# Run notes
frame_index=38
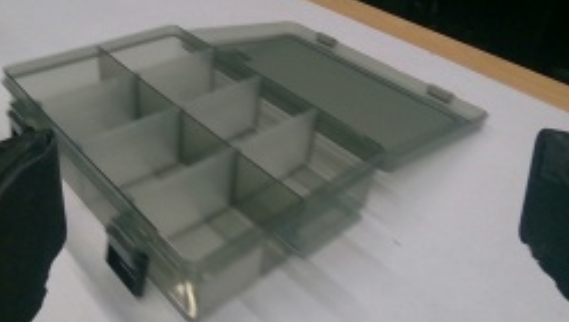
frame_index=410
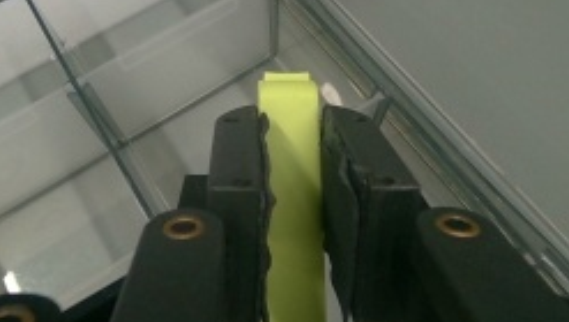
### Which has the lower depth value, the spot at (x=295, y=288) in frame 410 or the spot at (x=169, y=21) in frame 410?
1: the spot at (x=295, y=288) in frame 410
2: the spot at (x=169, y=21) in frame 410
1: the spot at (x=295, y=288) in frame 410

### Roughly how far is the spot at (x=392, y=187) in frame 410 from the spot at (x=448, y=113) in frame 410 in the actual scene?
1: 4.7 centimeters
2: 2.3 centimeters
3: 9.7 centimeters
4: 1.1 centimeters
3: 9.7 centimeters

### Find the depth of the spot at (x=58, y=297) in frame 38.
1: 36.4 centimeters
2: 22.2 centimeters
2: 22.2 centimeters

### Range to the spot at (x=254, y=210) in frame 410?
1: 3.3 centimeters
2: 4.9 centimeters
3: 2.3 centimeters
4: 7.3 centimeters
4: 7.3 centimeters

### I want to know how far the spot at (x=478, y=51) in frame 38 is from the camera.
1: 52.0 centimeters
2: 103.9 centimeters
1: 52.0 centimeters

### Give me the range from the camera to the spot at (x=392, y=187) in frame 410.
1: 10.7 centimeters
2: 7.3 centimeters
2: 7.3 centimeters

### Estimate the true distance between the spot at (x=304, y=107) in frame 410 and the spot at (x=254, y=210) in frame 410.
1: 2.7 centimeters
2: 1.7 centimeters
1: 2.7 centimeters

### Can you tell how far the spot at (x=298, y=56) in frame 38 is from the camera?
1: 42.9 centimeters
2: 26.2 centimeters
1: 42.9 centimeters

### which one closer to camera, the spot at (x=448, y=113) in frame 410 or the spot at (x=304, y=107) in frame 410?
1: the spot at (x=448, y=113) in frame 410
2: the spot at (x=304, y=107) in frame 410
2: the spot at (x=304, y=107) in frame 410

